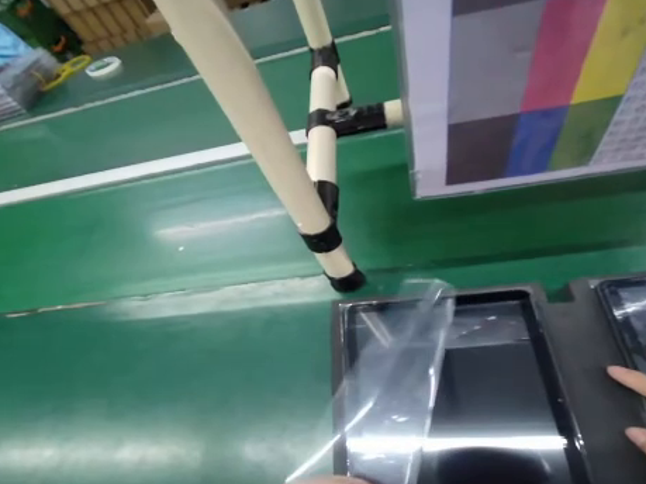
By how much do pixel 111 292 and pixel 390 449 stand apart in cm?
43.6

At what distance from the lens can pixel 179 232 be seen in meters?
0.619

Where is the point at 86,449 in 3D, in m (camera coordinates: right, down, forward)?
(-0.245, 0.284, 0.406)

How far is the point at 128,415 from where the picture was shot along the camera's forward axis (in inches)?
16.58

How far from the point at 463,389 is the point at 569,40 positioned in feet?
5.035

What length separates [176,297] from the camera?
0.518 meters

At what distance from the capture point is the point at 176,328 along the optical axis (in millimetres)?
478

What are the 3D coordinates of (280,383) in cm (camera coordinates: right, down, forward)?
(-4.1, 17.7, 39.0)

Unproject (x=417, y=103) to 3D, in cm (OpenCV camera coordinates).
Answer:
(4.6, -8.8, 23.8)

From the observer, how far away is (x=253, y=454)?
34.7 centimetres

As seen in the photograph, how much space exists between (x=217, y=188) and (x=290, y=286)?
0.294 m

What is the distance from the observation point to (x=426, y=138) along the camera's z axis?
257mm

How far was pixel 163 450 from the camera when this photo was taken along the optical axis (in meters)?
0.378

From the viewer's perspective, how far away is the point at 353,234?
1.687ft

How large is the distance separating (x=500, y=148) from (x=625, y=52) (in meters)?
0.070

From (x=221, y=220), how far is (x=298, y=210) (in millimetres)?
315

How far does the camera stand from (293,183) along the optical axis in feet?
1.022

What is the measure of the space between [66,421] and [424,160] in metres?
0.498
